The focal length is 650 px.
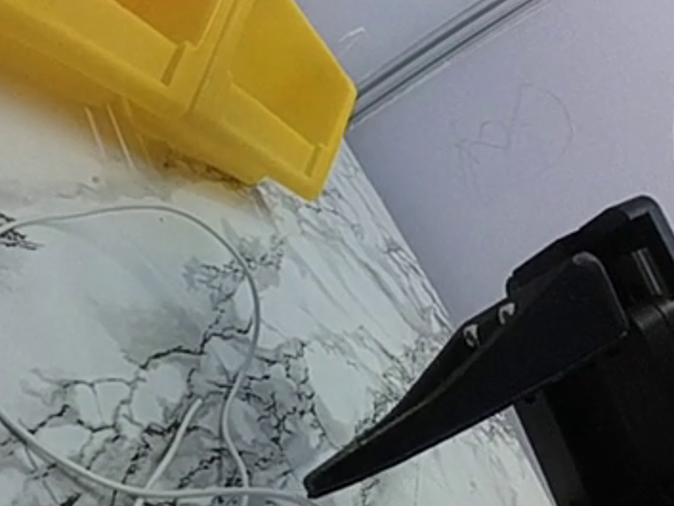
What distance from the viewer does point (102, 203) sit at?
0.693 ft

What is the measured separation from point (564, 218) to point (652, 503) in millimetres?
603

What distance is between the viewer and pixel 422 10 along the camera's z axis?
734 millimetres

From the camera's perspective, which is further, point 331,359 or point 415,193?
point 415,193

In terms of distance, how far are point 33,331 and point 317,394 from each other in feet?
0.486

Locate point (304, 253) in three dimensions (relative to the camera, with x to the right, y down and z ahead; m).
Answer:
(-0.019, 0.000, 0.373)

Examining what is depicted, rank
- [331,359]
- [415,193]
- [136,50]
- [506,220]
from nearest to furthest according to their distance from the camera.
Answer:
[136,50]
[331,359]
[506,220]
[415,193]

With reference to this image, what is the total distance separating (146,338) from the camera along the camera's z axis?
0.187 meters

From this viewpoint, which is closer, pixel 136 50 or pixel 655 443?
pixel 655 443

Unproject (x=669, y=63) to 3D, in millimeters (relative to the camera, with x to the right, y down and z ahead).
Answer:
(395, -235, 685)

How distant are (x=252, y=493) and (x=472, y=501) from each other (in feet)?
0.753

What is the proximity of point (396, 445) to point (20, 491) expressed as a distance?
0.080m

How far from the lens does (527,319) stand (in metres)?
0.132

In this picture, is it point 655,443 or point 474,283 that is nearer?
point 655,443

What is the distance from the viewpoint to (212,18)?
0.235 metres

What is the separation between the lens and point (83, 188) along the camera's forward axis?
0.675 feet

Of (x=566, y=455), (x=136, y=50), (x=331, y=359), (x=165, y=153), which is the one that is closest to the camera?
(x=566, y=455)

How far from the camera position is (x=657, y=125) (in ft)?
2.229

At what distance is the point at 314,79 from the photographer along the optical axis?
1.158 ft

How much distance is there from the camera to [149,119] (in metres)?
0.244

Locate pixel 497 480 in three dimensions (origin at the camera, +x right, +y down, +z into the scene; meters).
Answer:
(0.123, 0.170, 0.458)

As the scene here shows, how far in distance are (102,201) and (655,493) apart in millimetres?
192

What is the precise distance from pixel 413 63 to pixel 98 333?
27.36 inches
